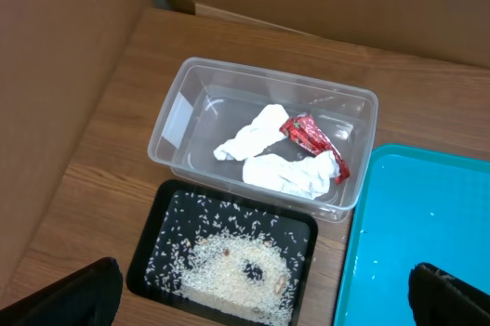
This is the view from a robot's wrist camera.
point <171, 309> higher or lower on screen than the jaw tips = Lower
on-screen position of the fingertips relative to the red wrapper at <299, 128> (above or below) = Below
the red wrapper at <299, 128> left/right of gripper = Right
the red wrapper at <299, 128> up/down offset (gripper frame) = 9.3 centimetres down
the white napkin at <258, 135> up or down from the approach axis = Down
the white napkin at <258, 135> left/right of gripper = Left
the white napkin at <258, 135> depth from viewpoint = 51.6 centimetres
